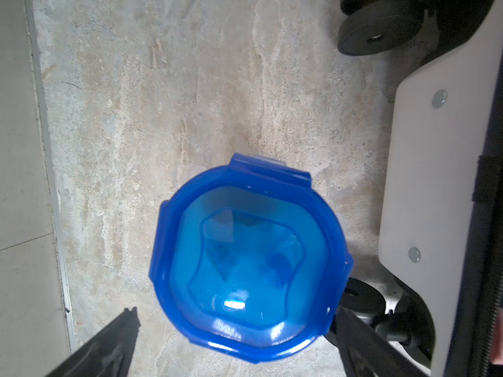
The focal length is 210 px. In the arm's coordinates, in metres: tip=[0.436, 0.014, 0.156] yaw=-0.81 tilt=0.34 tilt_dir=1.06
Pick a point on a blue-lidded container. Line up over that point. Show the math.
Blue-lidded container: at (252, 199)
Spot straight below the gripper: (237, 312)
Offset right in the picture ~ 0.007 m
Offset up in the picture ~ 0.050 m
Picture right, in the arm's axes = (cos(yaw), sin(yaw)) = (cos(-0.81), sin(-0.81)) = (0.689, -0.724)
Picture up, in the arm's axes = (-sin(yaw), cos(yaw)) = (0.724, 0.689)
Move = offset right * picture right + offset up * picture up = 0.007 * (0.689, -0.724) + 0.050 * (0.724, 0.689) = (0.041, 0.029) m
Target = tip + move = (0.436, 0.014) + (0.041, 0.029) = (0.477, 0.043) m
Distance to move = sqrt(0.041**2 + 0.029**2) = 0.050 m
Lined up to begin with (within 0.02 m)? 0.050 >= 0.02, so no
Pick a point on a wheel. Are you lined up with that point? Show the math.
Wheel: at (386, 22)
Spot straight below the gripper: (237, 312)
Offset right in the picture ~ 0.102 m
Offset up in the picture ~ 0.162 m
Picture right, in the arm's axes = (cos(yaw), sin(yaw)) = (cos(-0.81), sin(-0.81)) = (0.689, -0.724)
Picture up, in the arm's axes = (-sin(yaw), cos(yaw)) = (0.724, 0.689)
Move = offset right * picture right + offset up * picture up = 0.102 * (0.689, -0.724) + 0.162 * (0.724, 0.689) = (0.188, 0.038) m
Target = tip + move = (0.436, 0.014) + (0.188, 0.038) = (0.624, 0.052) m
Distance to move = sqrt(0.188**2 + 0.038**2) = 0.192 m
Lined up (within 0.02 m)? 0.192 >= 0.02, so no
